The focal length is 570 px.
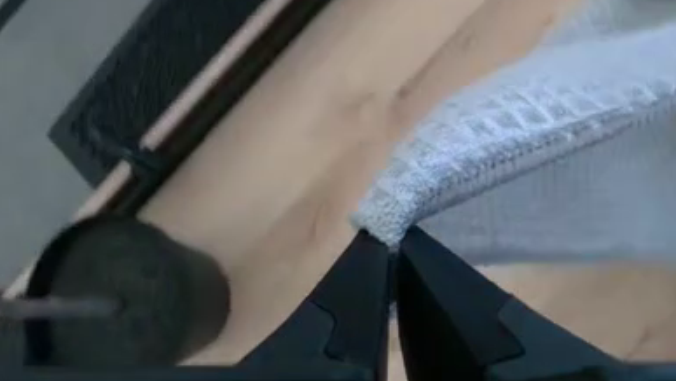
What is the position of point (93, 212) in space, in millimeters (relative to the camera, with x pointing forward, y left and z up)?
(469, 203, -18)

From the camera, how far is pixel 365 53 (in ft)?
1.424

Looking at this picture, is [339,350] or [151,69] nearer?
[339,350]

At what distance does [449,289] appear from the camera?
7.9 cm

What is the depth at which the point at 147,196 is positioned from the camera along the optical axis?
47.1cm

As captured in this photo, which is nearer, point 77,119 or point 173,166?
point 173,166

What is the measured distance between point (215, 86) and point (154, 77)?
1.366 feet

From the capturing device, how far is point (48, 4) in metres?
1.704

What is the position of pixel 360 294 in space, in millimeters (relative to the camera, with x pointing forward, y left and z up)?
(77, -3, -14)

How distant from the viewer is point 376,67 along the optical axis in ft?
1.408

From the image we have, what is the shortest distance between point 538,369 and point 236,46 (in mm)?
436

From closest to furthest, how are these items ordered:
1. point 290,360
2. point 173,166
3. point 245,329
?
point 290,360, point 245,329, point 173,166

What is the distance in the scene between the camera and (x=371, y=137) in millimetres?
423

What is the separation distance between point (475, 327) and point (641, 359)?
0.339 m

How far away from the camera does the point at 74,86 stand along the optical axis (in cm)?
162.4

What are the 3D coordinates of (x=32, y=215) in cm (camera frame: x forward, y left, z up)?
(161.1, 87.4, -7.2)

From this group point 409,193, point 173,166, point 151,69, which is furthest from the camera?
point 151,69

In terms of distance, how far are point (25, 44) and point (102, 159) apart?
114.6 cm

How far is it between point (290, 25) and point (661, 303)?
0.324 metres

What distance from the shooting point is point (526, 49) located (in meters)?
0.396

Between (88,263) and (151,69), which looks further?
(151,69)

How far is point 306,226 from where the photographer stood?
0.429 meters

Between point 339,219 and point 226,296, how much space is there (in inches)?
4.13
